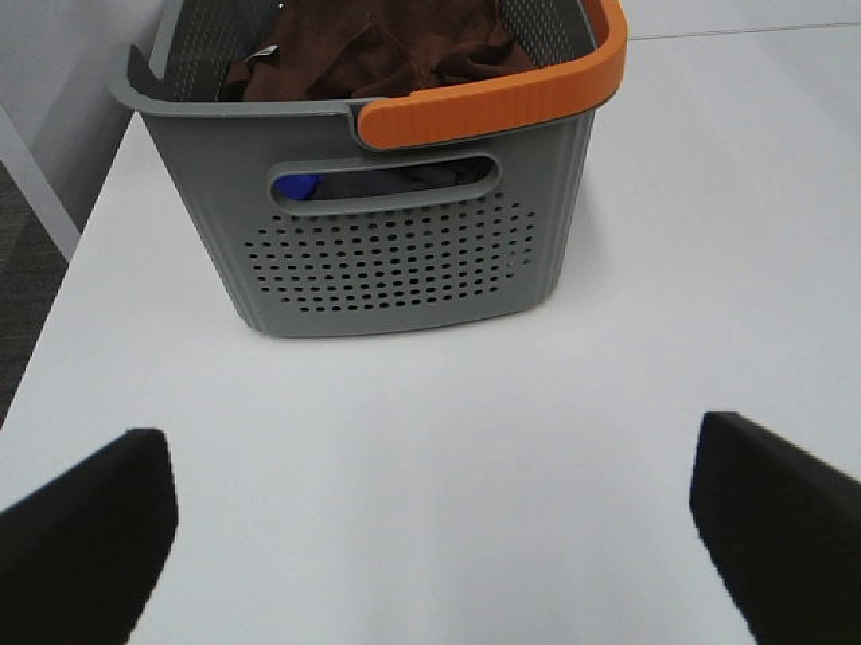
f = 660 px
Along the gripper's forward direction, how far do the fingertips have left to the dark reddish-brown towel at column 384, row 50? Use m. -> 0.418
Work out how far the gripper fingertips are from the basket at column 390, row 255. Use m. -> 0.275
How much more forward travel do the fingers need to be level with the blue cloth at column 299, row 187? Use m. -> 0.268
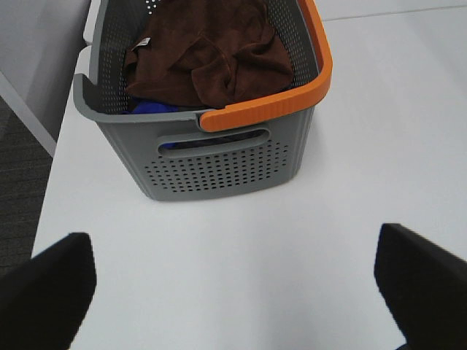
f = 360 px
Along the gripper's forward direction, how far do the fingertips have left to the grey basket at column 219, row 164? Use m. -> 0.288
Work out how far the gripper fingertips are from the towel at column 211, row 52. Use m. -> 0.428
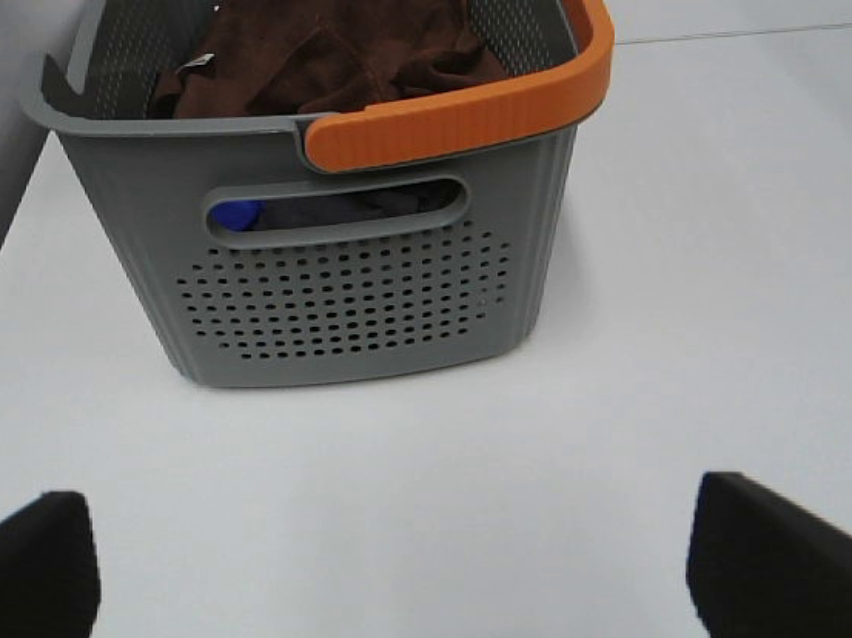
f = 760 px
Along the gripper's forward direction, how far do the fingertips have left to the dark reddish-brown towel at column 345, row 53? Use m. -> 0.419
